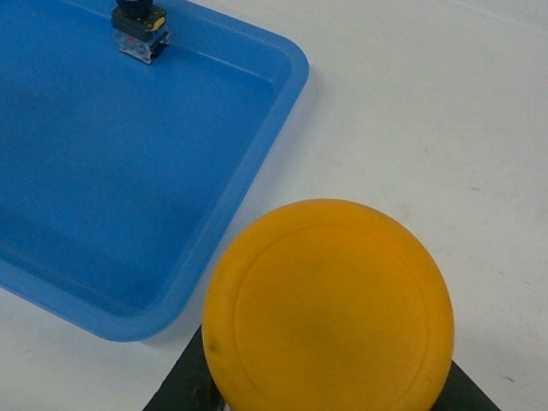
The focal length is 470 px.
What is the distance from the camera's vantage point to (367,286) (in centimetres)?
7.0

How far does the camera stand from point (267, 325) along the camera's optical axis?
0.224 ft

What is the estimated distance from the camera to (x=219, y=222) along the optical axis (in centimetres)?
29.0

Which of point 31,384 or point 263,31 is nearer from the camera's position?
point 31,384

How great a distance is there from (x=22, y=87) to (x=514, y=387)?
0.42 metres

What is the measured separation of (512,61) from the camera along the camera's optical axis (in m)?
0.44

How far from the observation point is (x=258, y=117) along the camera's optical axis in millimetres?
369

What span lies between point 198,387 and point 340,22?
0.42 metres

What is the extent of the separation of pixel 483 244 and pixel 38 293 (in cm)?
30.0

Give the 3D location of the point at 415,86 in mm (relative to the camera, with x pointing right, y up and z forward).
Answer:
(124, 105, 407)

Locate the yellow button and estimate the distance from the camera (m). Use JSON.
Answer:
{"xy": [328, 325], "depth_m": 0.068}

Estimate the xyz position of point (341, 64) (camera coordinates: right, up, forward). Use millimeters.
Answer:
(59, 125, 409)

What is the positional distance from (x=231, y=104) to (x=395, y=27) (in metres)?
0.19

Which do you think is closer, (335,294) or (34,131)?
(335,294)

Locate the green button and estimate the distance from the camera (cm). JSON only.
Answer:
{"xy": [131, 4], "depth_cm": 33.5}

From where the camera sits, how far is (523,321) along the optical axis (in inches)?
12.47

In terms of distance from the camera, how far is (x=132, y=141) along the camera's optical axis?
34.7 centimetres

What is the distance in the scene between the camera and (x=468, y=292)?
32.3 cm

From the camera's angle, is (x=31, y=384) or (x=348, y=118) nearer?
(x=31, y=384)

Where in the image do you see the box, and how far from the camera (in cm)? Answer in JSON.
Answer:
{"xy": [279, 114], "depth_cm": 33.6}
